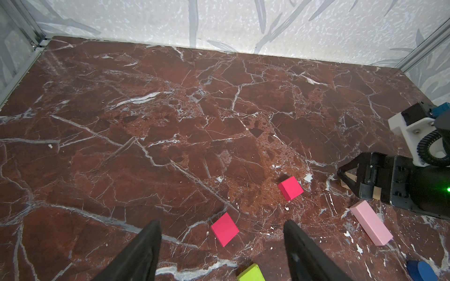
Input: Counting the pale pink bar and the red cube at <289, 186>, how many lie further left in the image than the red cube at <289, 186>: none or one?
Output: none
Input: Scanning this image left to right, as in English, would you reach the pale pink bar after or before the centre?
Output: after
